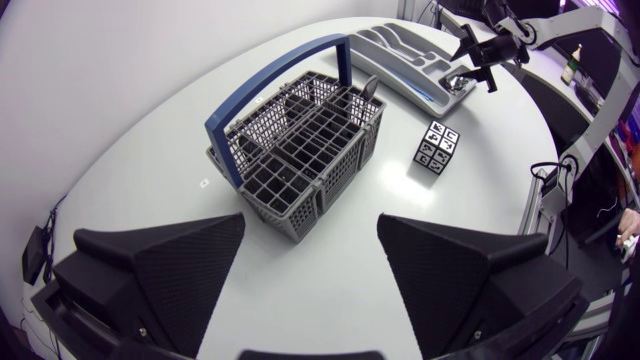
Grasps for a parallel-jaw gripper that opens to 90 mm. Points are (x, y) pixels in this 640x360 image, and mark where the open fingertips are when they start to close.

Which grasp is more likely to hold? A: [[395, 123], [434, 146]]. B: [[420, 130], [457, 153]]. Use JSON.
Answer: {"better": "B", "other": "finger_hits_object"}

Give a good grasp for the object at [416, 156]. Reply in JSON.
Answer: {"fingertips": [[417, 136], [455, 158]]}

